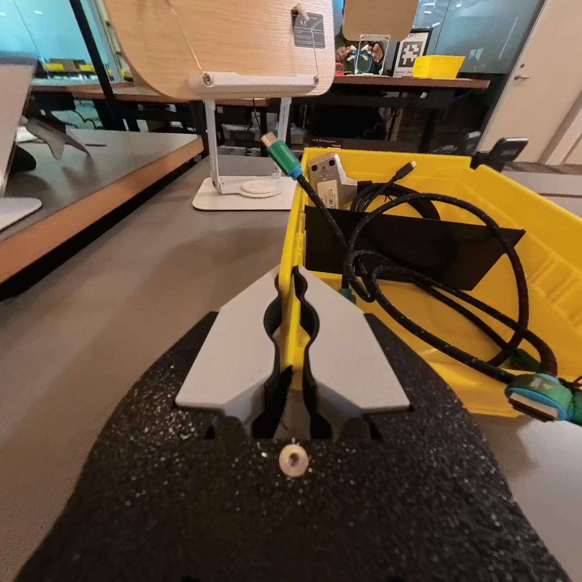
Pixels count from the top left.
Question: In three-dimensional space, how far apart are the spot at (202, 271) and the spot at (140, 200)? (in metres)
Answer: 0.267 m

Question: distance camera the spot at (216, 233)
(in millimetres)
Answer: 351 mm

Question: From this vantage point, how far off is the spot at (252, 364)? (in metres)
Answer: 0.075 m

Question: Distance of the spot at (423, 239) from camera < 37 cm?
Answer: yes

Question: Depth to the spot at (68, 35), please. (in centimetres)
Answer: 304.5 cm

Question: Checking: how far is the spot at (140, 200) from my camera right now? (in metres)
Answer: 0.437 m

